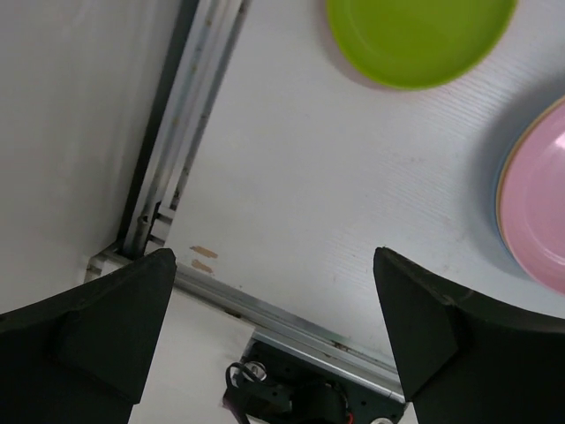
<question>Locate the green plate with one point. It may not be in the frame, in which case answer "can't see it".</question>
<answer>418,34</answer>
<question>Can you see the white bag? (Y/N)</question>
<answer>N</answer>
<question>Any idea how far point 482,225 is from point 280,66?</question>
<answer>25.2 cm</answer>
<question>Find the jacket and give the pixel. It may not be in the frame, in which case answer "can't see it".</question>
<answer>can't see it</answer>
<question>Distance from point 540,78 to the metal rail at 177,115? It may not be in the frame, in which case answer "can't see it".</question>
<answer>35.7 cm</answer>
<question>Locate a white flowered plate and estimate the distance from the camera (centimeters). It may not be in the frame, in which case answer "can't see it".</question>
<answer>can't see it</answer>
<question>Give a pixel on a pink plate, and its distance along the optical axis in centimeters. It may not be in the frame, in which case answer "can't see it".</question>
<answer>539,212, 33.1 cm</answer>
